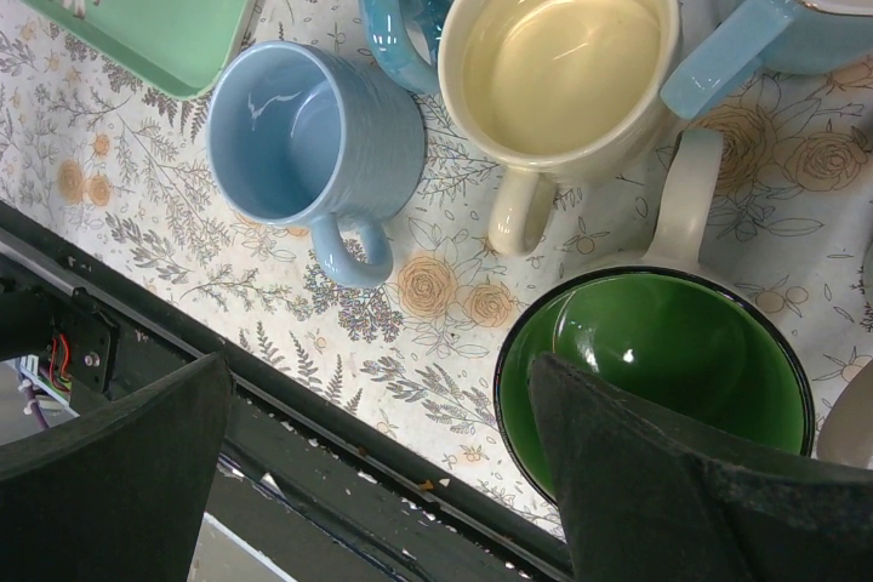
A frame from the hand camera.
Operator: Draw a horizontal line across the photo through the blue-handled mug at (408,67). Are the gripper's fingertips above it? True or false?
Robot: false
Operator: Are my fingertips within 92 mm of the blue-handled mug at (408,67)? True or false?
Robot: false
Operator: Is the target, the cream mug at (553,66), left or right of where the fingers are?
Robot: right
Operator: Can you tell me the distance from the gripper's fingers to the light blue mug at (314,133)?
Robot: 236 mm
